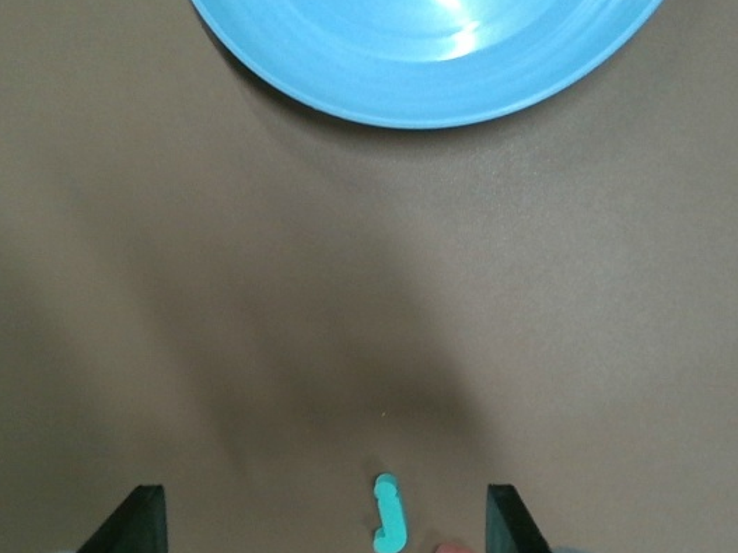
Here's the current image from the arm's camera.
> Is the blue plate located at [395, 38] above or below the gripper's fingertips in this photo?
Above
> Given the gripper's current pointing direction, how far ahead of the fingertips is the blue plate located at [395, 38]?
2.4 in
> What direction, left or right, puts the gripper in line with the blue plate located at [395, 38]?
Right
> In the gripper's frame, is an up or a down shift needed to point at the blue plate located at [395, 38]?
Up
